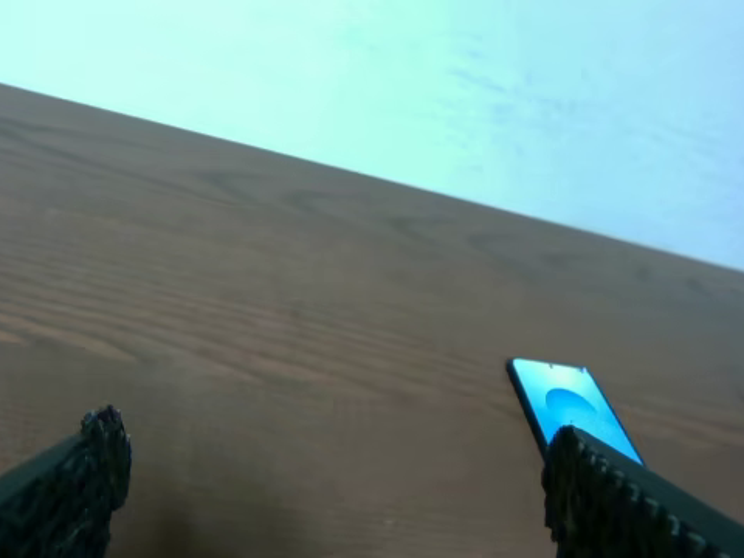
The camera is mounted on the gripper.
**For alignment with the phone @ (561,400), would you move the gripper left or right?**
Right

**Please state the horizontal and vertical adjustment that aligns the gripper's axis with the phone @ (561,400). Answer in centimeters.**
17 cm right, 17 cm down

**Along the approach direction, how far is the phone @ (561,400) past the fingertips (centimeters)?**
22 cm

